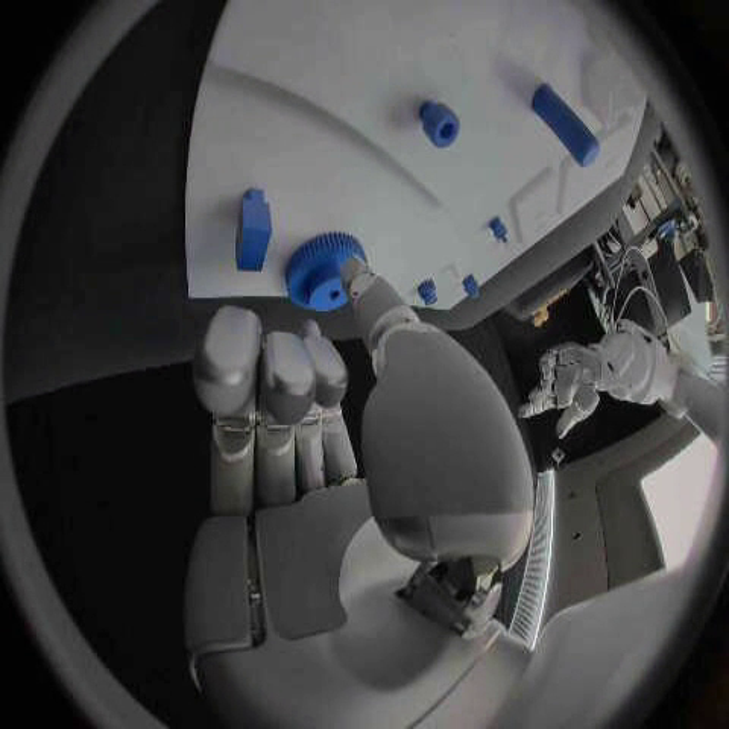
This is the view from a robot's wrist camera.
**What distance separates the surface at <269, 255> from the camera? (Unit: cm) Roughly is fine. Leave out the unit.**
11

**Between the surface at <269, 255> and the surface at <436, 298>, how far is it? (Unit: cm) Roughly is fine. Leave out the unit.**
19

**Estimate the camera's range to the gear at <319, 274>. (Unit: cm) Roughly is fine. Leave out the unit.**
12

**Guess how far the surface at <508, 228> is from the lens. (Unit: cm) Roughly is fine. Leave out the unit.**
17

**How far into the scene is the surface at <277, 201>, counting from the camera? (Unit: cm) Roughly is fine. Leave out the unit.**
9

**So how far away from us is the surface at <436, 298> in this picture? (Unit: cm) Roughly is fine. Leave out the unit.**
23

